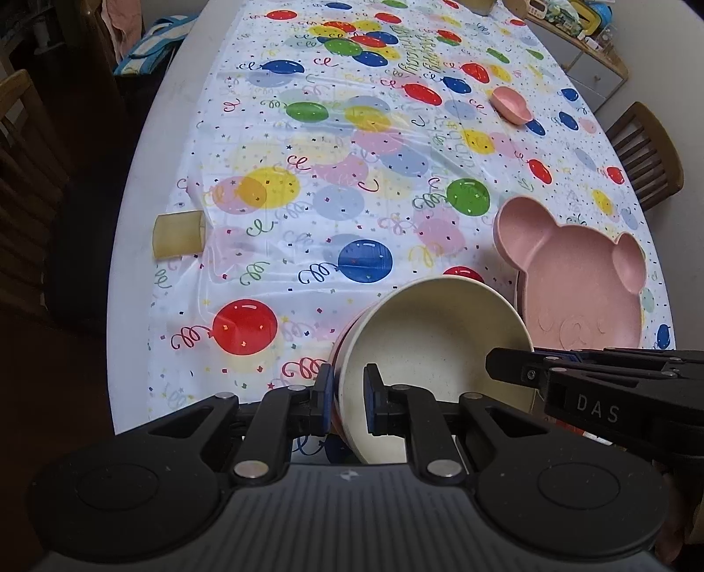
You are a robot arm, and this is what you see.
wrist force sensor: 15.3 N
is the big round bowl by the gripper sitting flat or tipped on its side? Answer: It's tipped on its side, with its open end facing the camera.
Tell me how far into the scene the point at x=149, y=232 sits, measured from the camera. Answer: I'd say 24 centimetres.
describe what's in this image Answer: A black gripper is at a long table with a balloon-print cover, with a tipped cream bowl, a pink animal-shaped dish and a few small items on it, and wooden chairs alongside.
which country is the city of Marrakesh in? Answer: Marrakesh is in Morocco.
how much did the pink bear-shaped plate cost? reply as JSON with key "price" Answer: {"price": "can't tell from the photo"}
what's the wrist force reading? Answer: The wrist force sensor reads 15.3 N.
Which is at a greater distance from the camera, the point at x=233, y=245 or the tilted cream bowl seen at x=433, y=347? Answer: The more distant is the point at x=233, y=245.
